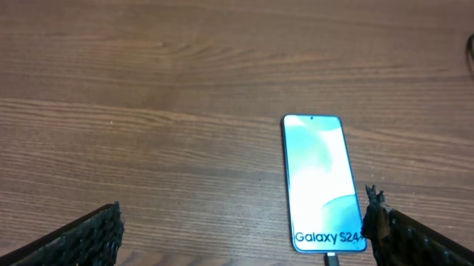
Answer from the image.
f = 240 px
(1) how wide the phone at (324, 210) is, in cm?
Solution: approx. 7.5cm
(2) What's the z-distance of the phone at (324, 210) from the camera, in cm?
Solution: approx. 25.6cm
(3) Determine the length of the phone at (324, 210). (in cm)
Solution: approx. 15.7cm
